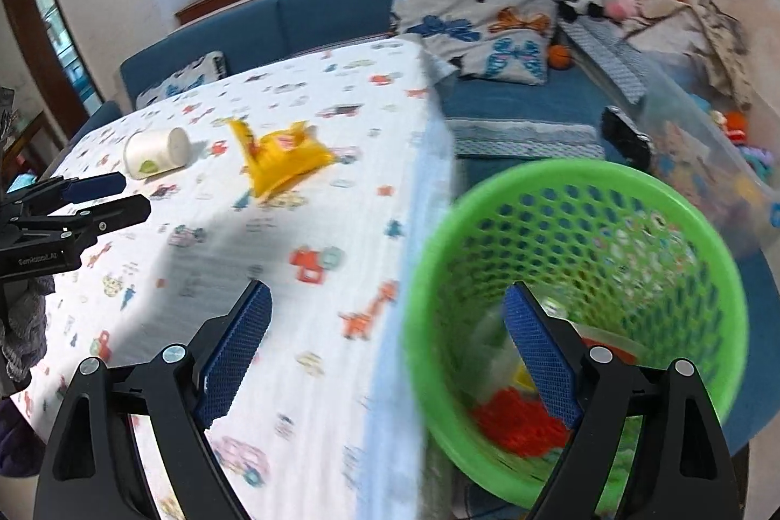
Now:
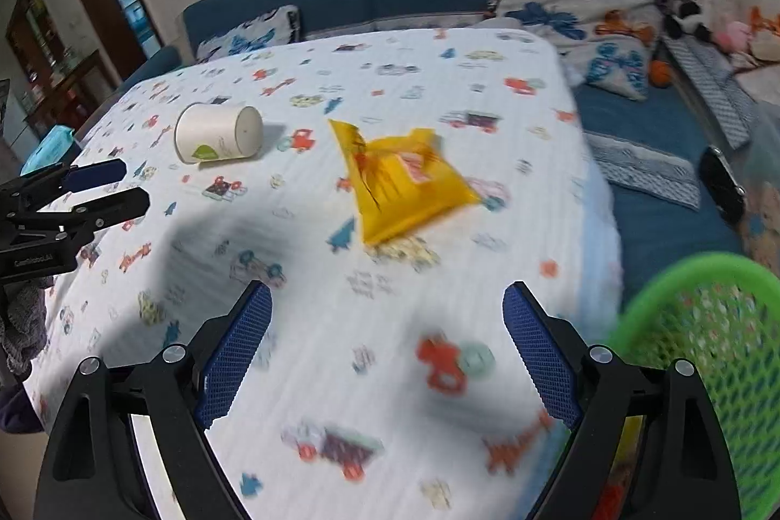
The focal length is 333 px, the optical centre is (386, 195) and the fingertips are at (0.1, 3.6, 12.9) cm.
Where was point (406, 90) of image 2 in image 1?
[295, 100]
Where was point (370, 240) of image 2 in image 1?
[259, 197]
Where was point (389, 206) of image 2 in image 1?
[269, 170]
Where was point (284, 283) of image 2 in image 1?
[205, 238]
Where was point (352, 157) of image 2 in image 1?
[246, 147]
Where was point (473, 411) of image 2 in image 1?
[331, 293]
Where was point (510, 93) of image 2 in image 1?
[373, 86]
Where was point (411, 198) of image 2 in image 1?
[283, 162]
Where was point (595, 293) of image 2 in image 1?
[424, 201]
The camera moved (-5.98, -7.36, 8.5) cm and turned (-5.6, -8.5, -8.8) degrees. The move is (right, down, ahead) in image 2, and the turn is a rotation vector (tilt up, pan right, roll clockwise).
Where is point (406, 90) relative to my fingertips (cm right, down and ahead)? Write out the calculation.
In image 1: (295, 100)
Lens distortion: too large to triangulate
Depth by eye ≈ 35.1 cm
Right of the camera ≈ 2.2 cm
Down from the camera ≈ -11.5 cm
From the fingertips = (right, down, depth) - fingertips = (2.2, -11.5, 35.1) - (0.1, 3.6, 12.9) = (2.1, -15.1, 22.2) cm
Between the fingers? no
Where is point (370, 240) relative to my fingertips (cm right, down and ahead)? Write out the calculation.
In image 1: (259, 197)
Lens distortion: small
Without the rotation = (259, 197) rotated by (5.6, 8.5, 8.8) degrees = (316, 150)
Disparity in y = 150 - 240 = -90 px
Pixels from centre = 150 - 195 = -45 px
Depth = (focal length × move down - pixels from centre × move ahead) / disparity = (333 × (-7.36) - (-45) × 8.5) / (-90) = (-2450.88 - (-382.5)) / (-90) = -2068.38 / (-90) = 23.0 cm
Right of the camera = (x - centre x) × depth / focal length = (370 - 386) × 23.0 / 333 = -1.1 cm
Down from the camera = (y - centre y) × depth / focal length = (240 - 195) × 23.0 / 333 = 3.1 cm
From the fingertips = (right, down, depth) - fingertips = (-1.1, 3.1, 23.0) - (0.1, 3.6, 12.9) = (-1.2, -0.5, 10.1) cm
Between the fingers? no
